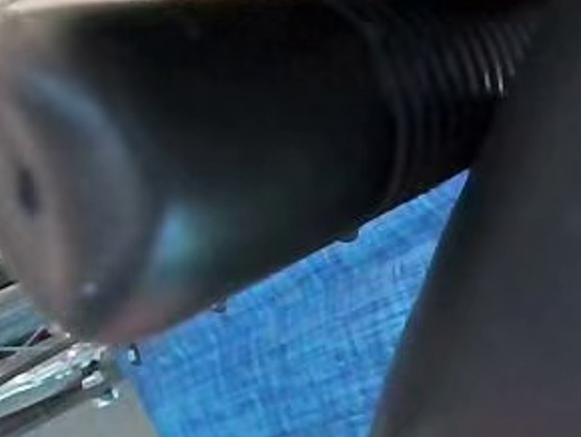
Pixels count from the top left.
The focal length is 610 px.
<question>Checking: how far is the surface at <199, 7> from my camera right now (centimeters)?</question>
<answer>Approximately 7 cm.</answer>
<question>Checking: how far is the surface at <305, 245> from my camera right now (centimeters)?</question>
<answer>Approximately 7 cm.</answer>
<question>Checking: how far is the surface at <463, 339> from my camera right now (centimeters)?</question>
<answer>Approximately 7 cm.</answer>
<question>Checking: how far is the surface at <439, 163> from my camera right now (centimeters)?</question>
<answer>Approximately 8 cm.</answer>
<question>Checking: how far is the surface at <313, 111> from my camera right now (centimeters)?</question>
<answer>Approximately 7 cm.</answer>
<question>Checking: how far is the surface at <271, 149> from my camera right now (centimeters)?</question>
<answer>Approximately 6 cm.</answer>
